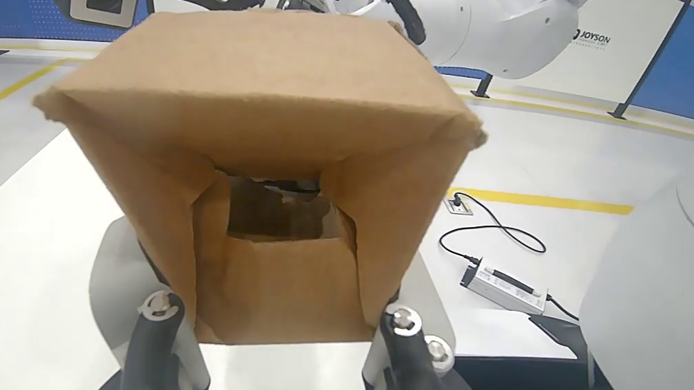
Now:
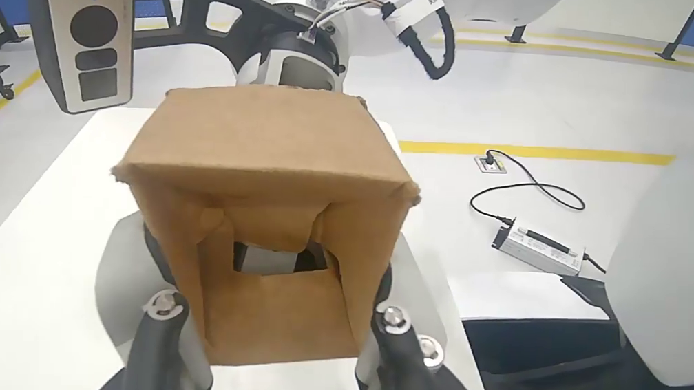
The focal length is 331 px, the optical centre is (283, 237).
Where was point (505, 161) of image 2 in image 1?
[471, 203]
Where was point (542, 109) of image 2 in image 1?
[505, 157]
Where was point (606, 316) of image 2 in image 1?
[574, 356]
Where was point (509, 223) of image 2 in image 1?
[476, 262]
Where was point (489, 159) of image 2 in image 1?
[456, 201]
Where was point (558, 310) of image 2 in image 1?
[527, 348]
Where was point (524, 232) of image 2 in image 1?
[490, 272]
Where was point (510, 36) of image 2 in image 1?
[475, 90]
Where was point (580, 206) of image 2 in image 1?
[541, 249]
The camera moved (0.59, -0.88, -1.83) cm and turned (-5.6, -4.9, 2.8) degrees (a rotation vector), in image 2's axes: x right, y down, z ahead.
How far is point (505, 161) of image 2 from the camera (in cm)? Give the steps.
Match in image 1: (471, 203)
Lens distortion: small
Corrected for the turn = (471, 203) rotated by (5.6, 4.9, -2.8) degrees = (511, 156)
Disparity in x = 511 - 505 = 6 px, too small to triangulate
Depth by eye ≈ 155.6 cm
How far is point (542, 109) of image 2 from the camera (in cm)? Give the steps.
Match in image 1: (505, 157)
Lens distortion: too large to triangulate
Depth by eye ≈ 188.1 cm
